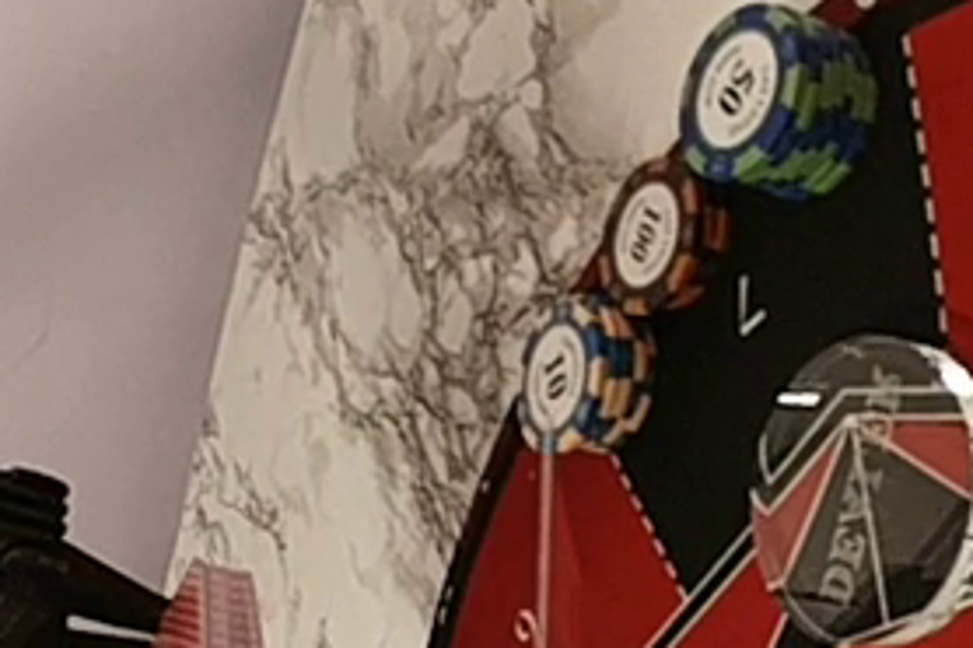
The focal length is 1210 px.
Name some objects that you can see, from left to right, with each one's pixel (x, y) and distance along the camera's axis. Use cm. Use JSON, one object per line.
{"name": "green blue poker chip", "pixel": [586, 373], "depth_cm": 30.1}
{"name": "green blue poker chip", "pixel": [778, 99], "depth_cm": 24.1}

